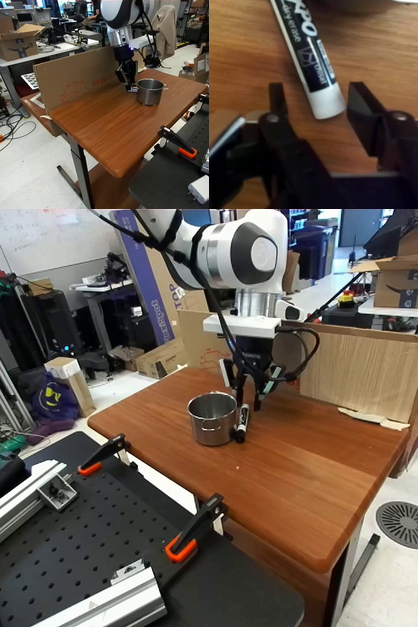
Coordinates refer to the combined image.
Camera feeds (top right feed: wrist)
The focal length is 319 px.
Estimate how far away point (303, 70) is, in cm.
17.7
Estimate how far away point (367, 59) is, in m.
0.192
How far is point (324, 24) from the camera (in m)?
0.191
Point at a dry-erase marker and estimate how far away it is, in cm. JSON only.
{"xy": [300, 35], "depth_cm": 17.3}
